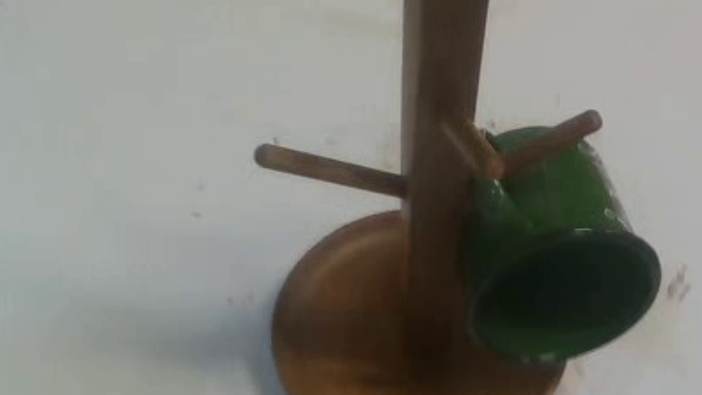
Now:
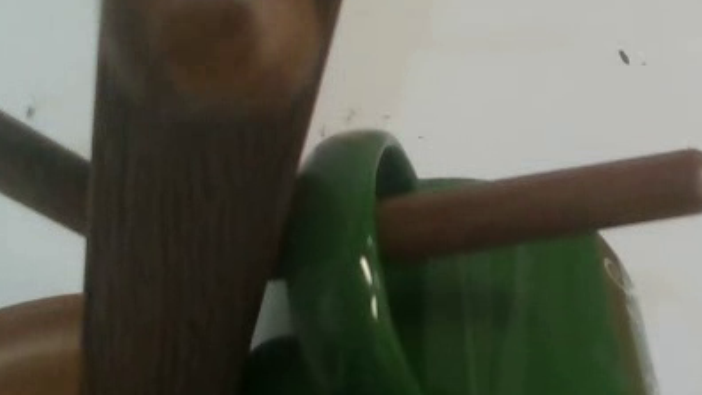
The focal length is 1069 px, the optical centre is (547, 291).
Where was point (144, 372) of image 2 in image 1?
[431, 237]
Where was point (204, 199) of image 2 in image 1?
[444, 177]
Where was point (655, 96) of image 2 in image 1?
[595, 9]
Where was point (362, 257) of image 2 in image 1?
[493, 179]
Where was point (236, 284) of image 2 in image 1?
[456, 199]
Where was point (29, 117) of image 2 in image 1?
[277, 143]
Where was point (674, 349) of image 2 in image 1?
[641, 161]
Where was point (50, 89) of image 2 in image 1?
[279, 124]
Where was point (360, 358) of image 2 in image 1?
[502, 211]
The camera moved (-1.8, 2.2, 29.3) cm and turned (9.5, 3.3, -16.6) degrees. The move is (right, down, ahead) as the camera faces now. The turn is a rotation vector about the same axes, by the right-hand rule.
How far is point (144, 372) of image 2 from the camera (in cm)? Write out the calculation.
In image 1: (431, 237)
Lens distortion: small
Corrected for the turn = (431, 237) rotated by (-9.5, -3.3, 16.6) degrees = (363, 372)
Disparity in x = 363 - 144 = 219 px
Pixels from centre = 363 - 547 = -184 px
Depth = (focal length * move right - pixels from centre * move ahead) / disparity = (1069 * (-1.8) - (-184) * 29.3) / 219 = (-1924.2 - (-5391.2)) / 219 = 3467 / 219 = 15.8 cm
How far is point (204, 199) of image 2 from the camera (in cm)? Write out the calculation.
In image 1: (444, 177)
Lens distortion: small
Corrected for the turn = (444, 177) rotated by (-9.5, -3.3, 16.6) degrees = (394, 319)
Disparity in x = 394 - 204 = 190 px
Pixels from centre = 394 - 547 = -153 px
Depth = (focal length * move right - pixels from centre * move ahead) / disparity = (1069 * (-1.8) - (-153) * 29.3) / 190 = (-1924.2 - (-4482.9)) / 190 = 2558.7 / 190 = 13.5 cm
